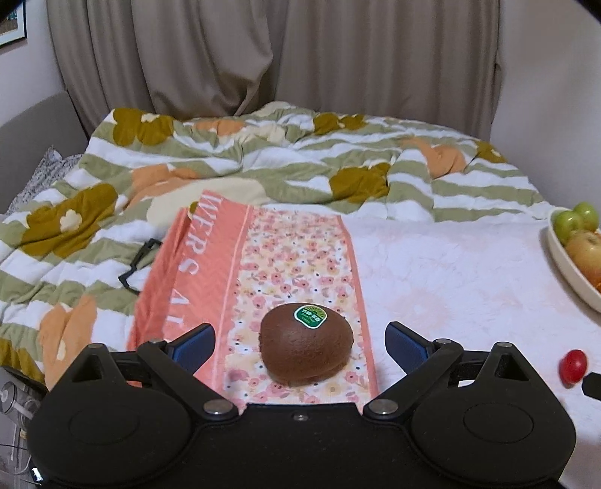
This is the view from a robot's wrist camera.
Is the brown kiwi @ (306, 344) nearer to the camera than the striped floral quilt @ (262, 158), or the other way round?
the brown kiwi
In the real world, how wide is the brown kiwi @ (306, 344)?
6.4 centimeters
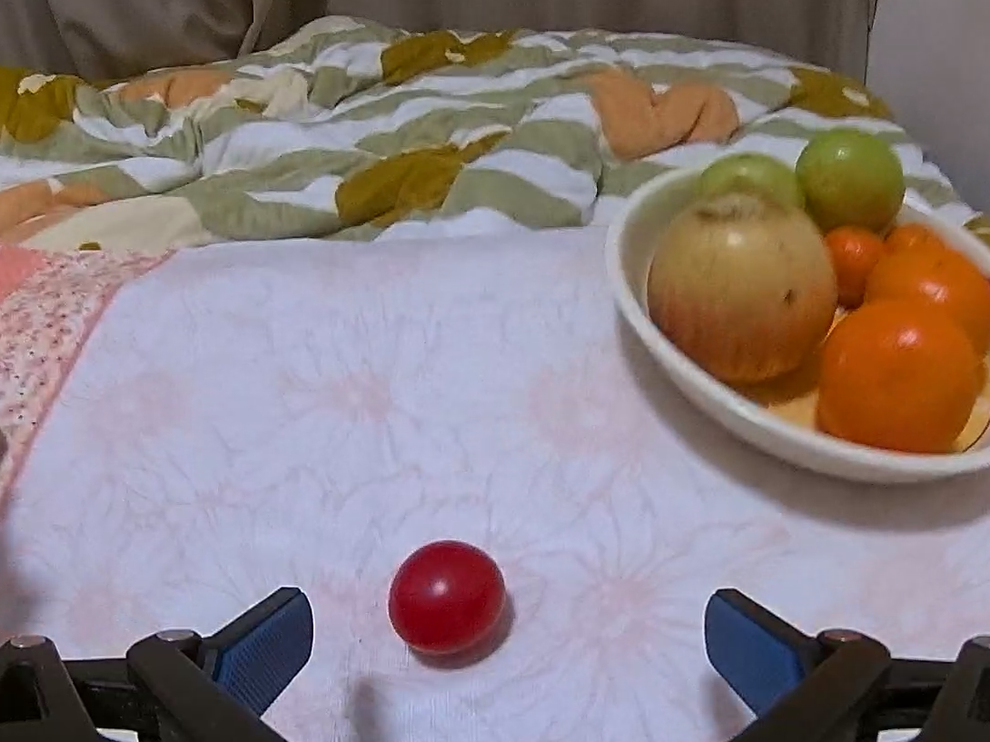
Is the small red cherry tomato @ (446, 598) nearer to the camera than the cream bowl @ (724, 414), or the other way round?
the small red cherry tomato
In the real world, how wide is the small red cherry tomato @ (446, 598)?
3.3 centimeters
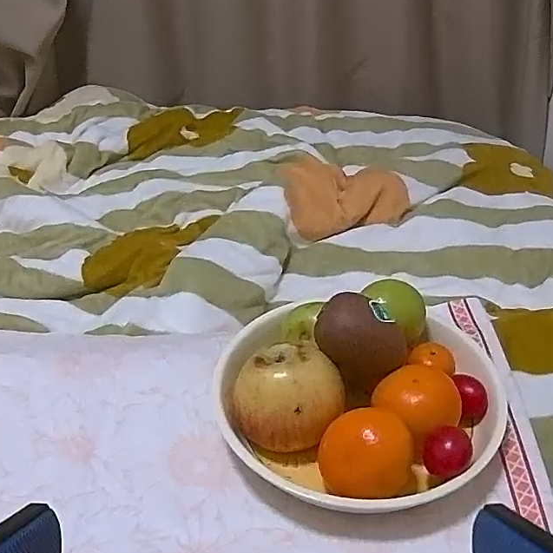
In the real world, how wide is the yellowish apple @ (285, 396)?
7.3 centimeters
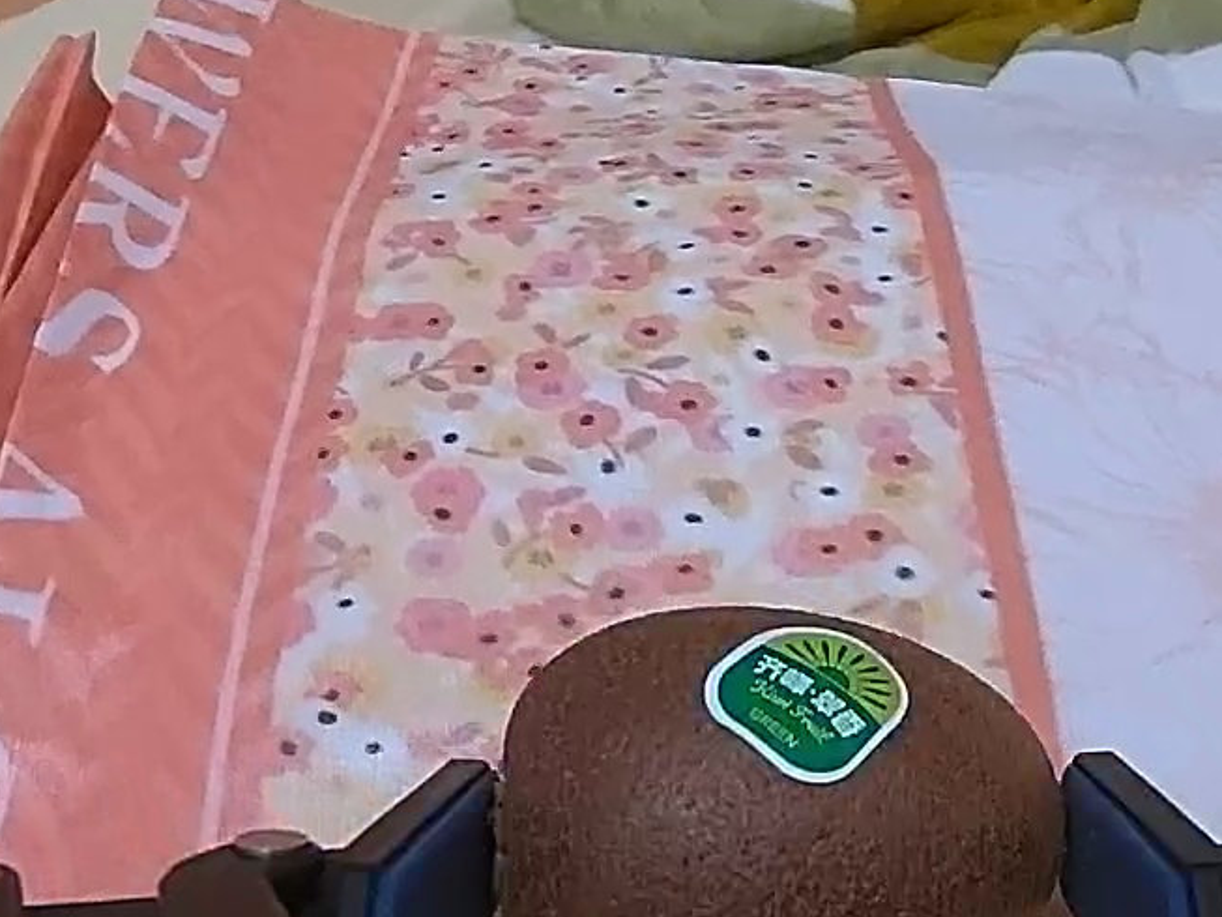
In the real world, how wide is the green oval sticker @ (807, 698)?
1.8 centimeters
